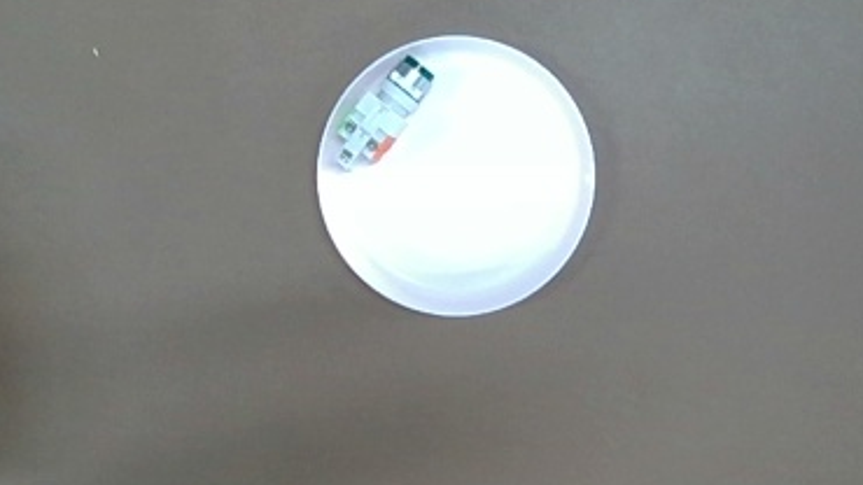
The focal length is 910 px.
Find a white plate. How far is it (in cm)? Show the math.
Pixel: (458, 225)
Edges: (455, 36), (455, 315)
Size in the image = 315 - 36 = 279 px
Physical size ≈ 18.6 cm
Distance from the camera = focal length · physical size / size in the image = 910 · 18.6 / 279 = 60.7 cm
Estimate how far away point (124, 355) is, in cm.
64.1
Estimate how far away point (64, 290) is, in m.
0.635
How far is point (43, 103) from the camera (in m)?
0.615
